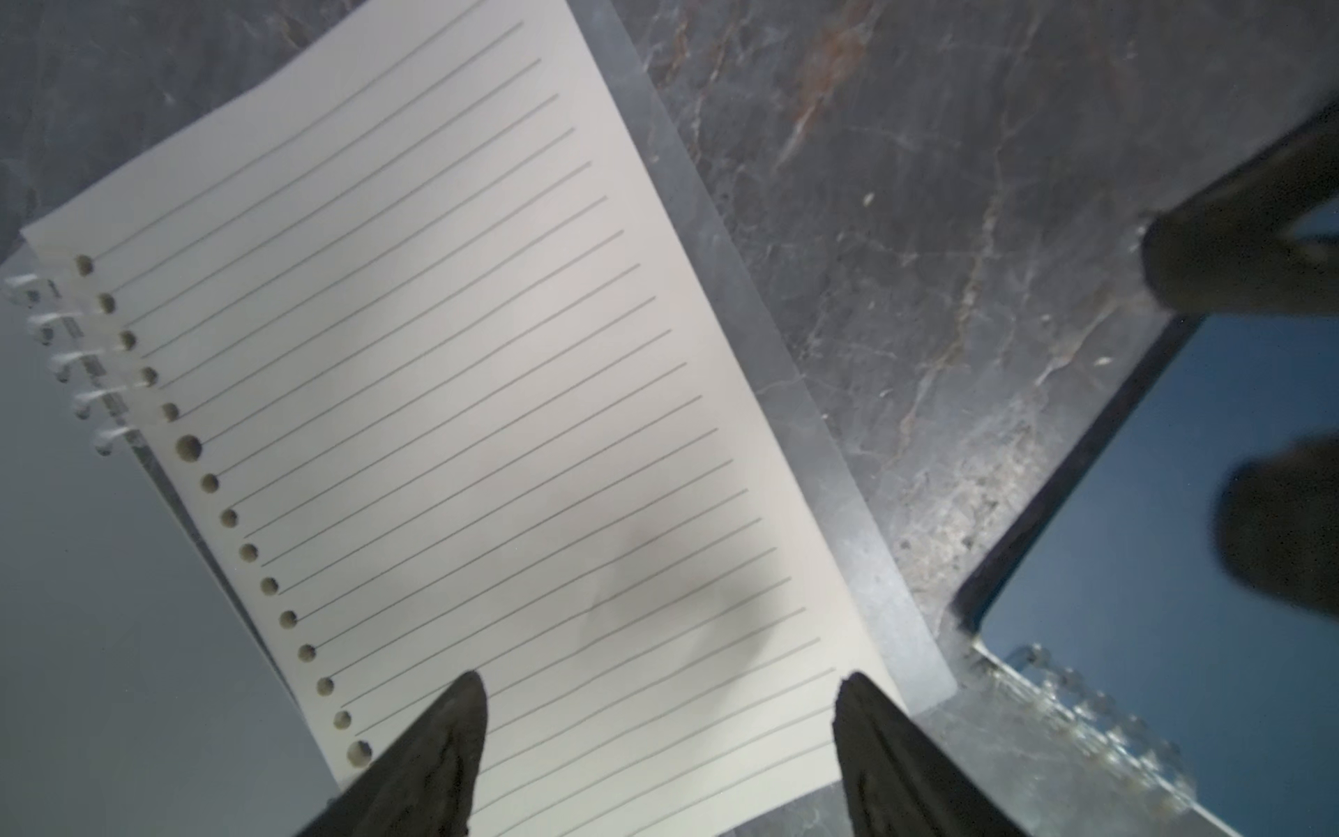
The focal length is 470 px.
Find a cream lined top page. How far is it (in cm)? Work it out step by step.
Location: (392, 268)
Edges: (240, 598), (717, 325)
Size in pixels = √((717 − 240)² + (598 − 325)²) = 550 px
Physical size ≈ 14.7 cm
Depth = focal length × physical size ÷ size in pixels = 470 × 14.7 ÷ 550 = 12.6 cm
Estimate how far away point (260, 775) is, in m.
0.14
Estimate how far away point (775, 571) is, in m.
0.12
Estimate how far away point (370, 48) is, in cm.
11.1
